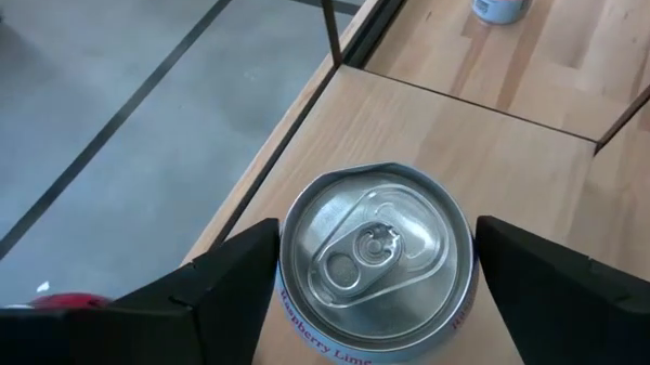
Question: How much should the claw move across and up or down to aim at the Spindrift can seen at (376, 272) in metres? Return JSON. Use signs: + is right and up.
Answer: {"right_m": -0.002, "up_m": -0.004}

